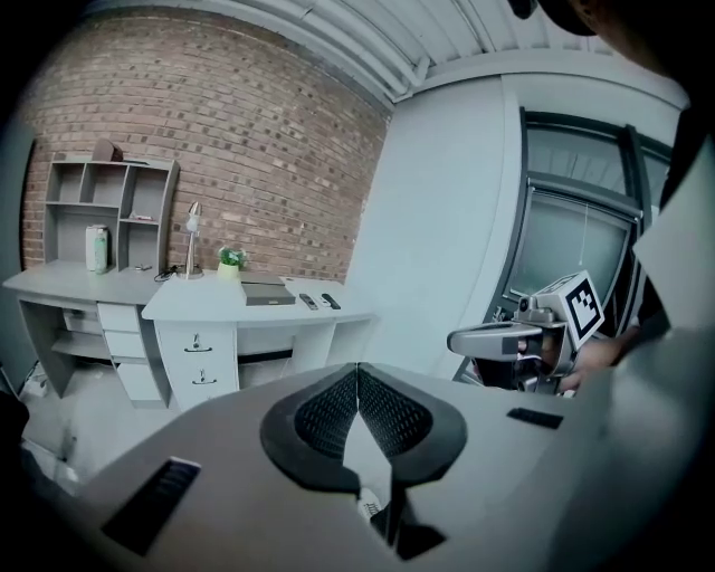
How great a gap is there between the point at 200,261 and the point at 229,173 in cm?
56.3

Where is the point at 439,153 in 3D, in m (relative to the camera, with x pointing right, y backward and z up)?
(0.610, -0.963, 0.934)

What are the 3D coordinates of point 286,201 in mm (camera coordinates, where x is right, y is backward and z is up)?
(-467, -1045, 559)

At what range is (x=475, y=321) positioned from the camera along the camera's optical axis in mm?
781

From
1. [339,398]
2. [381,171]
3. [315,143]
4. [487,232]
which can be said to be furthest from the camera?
[381,171]

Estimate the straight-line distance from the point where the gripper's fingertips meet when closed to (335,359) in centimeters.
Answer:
142.9

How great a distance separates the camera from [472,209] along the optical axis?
83.1 centimetres

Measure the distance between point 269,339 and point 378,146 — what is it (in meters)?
1.933

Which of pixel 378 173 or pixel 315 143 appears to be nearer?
pixel 315 143

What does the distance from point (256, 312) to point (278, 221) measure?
0.700 metres

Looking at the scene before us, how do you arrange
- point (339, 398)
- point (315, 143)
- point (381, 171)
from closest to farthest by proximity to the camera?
point (339, 398), point (315, 143), point (381, 171)

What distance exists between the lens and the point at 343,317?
0.889 m

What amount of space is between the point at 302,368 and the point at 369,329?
0.616m

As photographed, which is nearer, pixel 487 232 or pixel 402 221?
pixel 487 232

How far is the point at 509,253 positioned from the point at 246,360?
1.883 m

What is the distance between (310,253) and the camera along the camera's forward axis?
1.289m

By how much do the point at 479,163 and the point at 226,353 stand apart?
66.97 inches

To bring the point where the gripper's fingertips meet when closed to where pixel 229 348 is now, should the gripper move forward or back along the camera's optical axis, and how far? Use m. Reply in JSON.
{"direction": "forward", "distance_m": 0.490}

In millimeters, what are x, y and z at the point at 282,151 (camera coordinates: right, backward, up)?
(-477, -893, 868)

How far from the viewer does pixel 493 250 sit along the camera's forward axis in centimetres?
73.1

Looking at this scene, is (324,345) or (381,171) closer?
(324,345)

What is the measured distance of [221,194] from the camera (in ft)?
2.558

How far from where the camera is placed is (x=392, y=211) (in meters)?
1.258

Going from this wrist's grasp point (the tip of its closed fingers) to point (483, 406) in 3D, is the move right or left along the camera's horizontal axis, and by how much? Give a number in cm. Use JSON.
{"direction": "right", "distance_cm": 4.0}

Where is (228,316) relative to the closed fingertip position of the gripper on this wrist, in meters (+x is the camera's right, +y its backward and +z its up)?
(-0.471, -0.419, -0.070)

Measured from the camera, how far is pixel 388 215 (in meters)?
1.289

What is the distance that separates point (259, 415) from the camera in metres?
0.046
